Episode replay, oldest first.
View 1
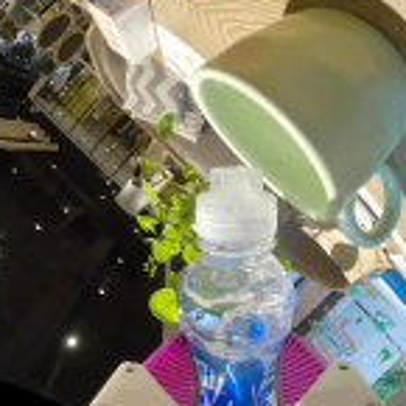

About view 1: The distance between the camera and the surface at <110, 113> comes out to 5.69 meters.
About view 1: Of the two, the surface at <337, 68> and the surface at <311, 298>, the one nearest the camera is the surface at <337, 68>.
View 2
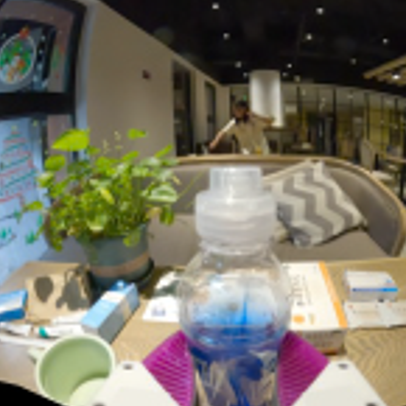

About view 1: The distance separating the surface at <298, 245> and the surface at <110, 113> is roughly 5.83 meters.
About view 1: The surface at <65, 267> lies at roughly 3.23 meters from the camera.
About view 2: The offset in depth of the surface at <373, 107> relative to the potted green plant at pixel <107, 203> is 4.44 meters.
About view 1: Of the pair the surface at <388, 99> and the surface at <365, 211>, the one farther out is the surface at <365, 211>.
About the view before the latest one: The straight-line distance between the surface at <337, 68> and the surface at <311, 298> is 1.69 meters.
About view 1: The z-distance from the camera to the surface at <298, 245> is 1.43 meters.
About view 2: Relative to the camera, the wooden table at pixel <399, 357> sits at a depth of 0.19 meters.
